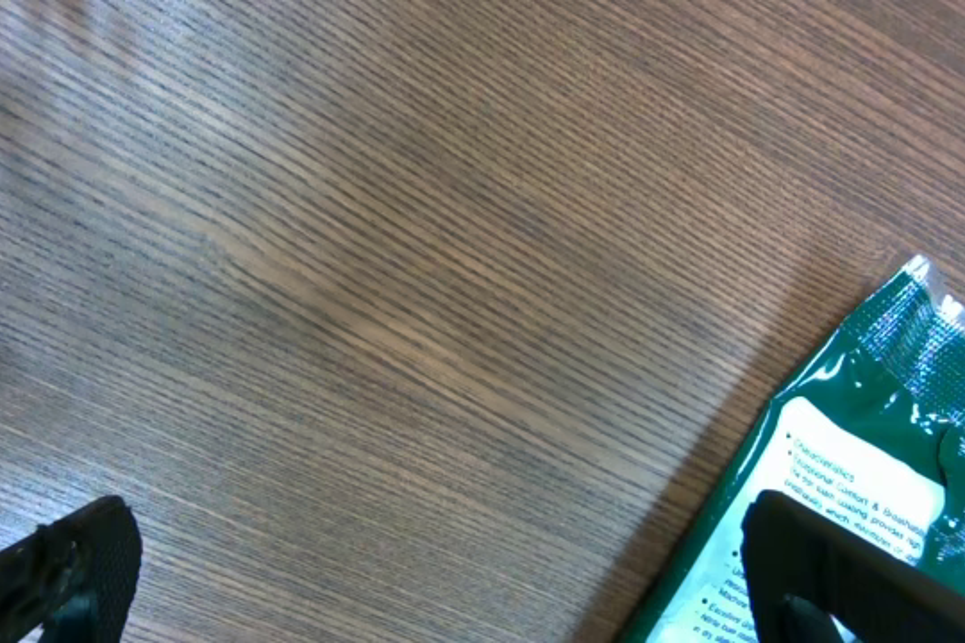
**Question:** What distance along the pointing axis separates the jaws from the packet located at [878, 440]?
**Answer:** Roughly 6.6 cm.

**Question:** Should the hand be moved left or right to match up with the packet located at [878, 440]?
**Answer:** Right.

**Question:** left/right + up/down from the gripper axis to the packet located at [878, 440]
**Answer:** Right: 12.9 cm, then down: 3.3 cm.

